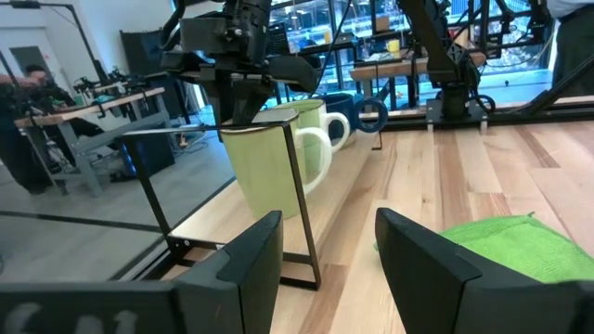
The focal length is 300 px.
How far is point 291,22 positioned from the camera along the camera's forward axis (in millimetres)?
4055

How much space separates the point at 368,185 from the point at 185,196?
241.6 cm

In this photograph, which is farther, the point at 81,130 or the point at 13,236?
the point at 81,130

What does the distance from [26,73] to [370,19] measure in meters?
3.724

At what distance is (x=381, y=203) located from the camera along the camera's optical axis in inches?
17.81

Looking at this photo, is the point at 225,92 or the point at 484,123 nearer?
the point at 225,92

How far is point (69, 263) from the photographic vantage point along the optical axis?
1.934 metres

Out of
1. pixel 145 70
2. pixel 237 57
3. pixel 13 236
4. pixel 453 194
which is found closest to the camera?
pixel 237 57

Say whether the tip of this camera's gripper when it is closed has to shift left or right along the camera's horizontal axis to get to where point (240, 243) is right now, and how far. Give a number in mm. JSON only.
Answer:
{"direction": "left", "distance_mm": 25}

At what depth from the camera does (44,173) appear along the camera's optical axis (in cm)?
318.9

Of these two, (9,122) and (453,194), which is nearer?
(453,194)

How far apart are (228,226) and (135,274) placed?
0.122m

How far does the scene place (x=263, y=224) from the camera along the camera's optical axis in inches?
3.58

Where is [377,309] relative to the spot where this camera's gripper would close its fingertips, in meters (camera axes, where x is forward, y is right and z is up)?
(0.175, 0.063, -0.114)

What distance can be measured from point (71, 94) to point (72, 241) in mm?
1792

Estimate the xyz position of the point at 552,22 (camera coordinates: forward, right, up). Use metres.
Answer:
(2.270, 1.926, 1.123)

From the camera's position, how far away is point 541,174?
45.0 centimetres

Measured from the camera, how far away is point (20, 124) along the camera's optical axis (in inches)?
113.66

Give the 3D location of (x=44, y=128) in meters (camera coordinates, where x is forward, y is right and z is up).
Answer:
(2.900, -2.497, 0.405)

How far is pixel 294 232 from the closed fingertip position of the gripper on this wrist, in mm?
244

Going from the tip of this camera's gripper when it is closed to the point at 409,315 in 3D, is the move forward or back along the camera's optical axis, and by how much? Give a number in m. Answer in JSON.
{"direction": "back", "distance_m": 0.030}

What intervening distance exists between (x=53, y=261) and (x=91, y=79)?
253.7cm

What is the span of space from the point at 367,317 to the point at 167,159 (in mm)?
3533

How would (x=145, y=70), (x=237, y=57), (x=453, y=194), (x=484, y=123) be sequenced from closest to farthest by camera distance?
(x=237, y=57), (x=453, y=194), (x=484, y=123), (x=145, y=70)

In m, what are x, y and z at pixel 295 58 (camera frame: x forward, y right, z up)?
(0.333, -0.005, 0.123)

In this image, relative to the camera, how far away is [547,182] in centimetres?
43.0

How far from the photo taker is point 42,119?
2739 millimetres
